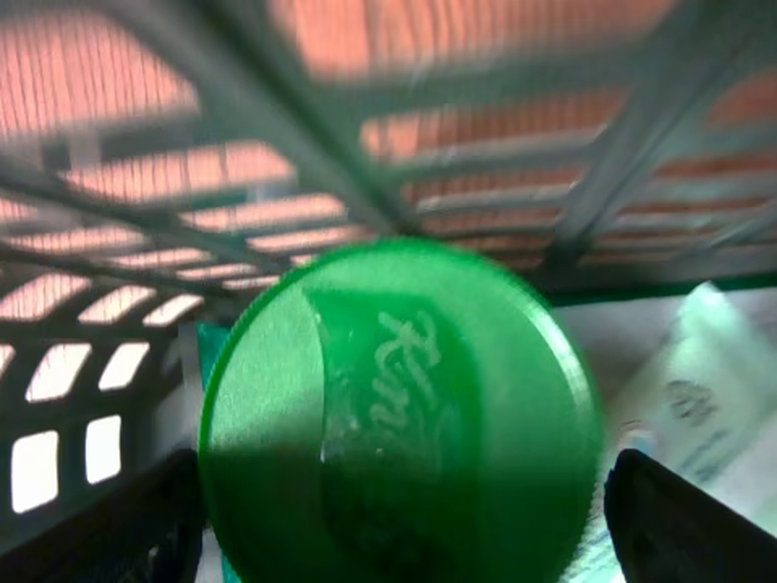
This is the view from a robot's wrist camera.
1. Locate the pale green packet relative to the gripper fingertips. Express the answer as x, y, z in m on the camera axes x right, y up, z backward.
(0.083, 0.003, -0.041)
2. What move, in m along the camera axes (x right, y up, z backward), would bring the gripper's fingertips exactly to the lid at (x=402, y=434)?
(0.001, 0.011, 0.013)
